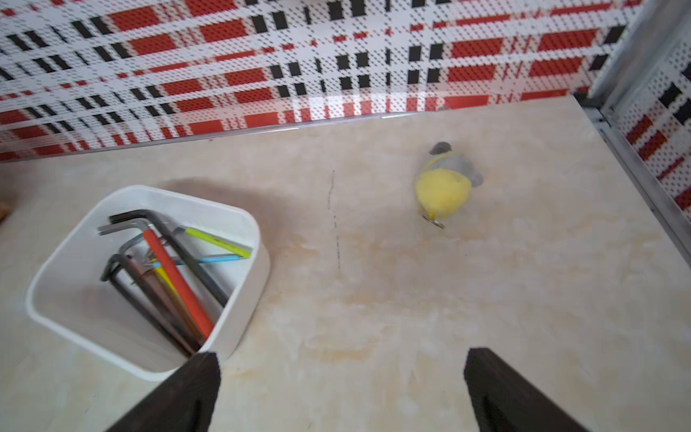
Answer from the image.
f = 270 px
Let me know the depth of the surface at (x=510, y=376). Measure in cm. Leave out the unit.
8.2
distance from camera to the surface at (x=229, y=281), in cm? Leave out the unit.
33.6
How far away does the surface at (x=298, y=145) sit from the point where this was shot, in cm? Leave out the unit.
47.0
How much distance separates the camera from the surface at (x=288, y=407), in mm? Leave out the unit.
254
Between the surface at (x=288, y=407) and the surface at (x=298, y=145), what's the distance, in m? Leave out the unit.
0.359
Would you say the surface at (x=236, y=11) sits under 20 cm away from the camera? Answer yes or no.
no
